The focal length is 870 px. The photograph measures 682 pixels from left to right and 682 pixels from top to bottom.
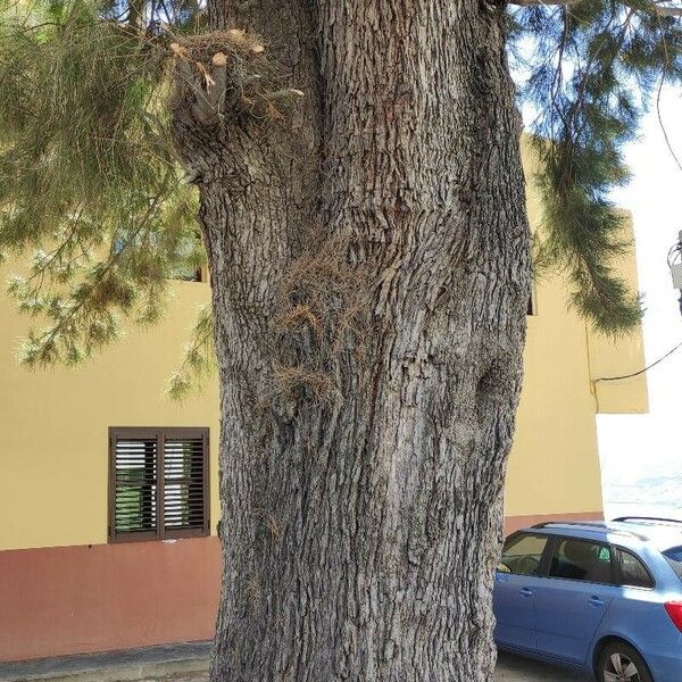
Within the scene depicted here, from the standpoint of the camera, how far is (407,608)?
3.20 metres

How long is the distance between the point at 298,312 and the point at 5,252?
395 cm

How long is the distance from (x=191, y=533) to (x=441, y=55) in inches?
265

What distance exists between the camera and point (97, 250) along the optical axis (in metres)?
7.30

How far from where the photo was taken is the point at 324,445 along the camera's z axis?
10.9 feet

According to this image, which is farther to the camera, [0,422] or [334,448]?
[0,422]

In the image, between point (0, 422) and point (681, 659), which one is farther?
point (0, 422)

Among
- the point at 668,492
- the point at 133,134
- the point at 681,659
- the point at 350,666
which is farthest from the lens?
the point at 668,492

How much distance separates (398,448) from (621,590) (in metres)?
4.52

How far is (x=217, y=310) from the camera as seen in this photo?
12.2 ft

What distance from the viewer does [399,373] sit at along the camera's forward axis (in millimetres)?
3330

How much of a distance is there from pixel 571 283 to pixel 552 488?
640cm

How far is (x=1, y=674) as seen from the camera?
7.57 meters

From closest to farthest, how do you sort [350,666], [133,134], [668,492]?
1. [350,666]
2. [133,134]
3. [668,492]

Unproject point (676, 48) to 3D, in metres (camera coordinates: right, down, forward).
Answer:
(2.41, -2.10, 6.22)

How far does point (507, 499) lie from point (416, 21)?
881 centimetres

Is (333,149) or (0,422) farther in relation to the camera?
(0,422)

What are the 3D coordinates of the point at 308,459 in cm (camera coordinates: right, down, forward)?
(-13, 46, 335)

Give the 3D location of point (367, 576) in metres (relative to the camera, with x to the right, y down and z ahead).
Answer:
(0.10, 0.87, 3.19)

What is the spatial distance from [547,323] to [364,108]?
9.27m

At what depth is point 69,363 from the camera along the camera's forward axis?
726cm

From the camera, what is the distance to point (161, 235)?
6719 mm

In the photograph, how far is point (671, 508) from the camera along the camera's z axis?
1356 centimetres
